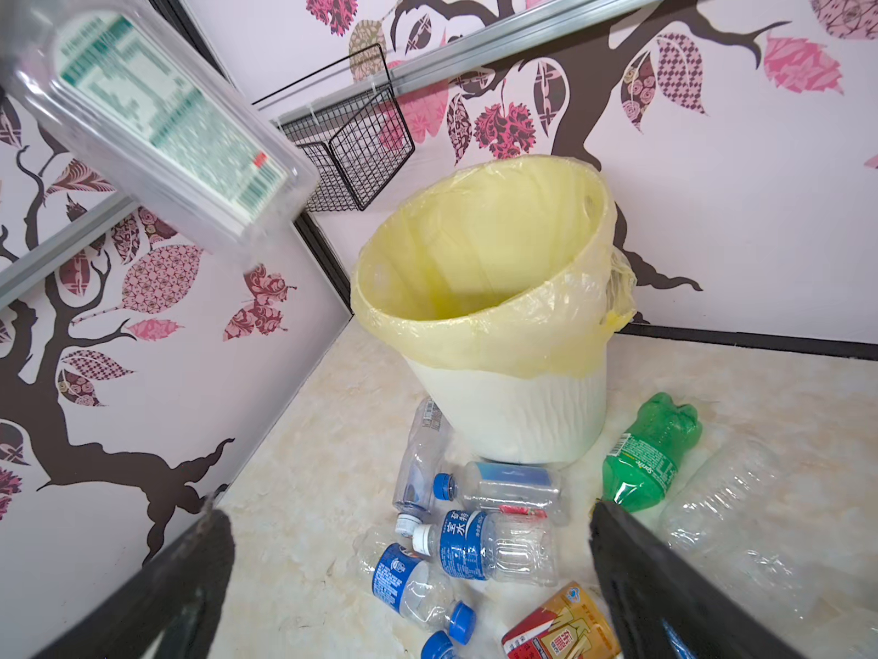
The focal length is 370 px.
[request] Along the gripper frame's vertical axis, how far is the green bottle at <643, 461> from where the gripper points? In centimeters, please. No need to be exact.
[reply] Down: 22 cm.
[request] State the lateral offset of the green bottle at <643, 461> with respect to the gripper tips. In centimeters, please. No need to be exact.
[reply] Right: 25 cm.
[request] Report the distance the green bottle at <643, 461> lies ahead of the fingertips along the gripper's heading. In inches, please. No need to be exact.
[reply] 9 in.
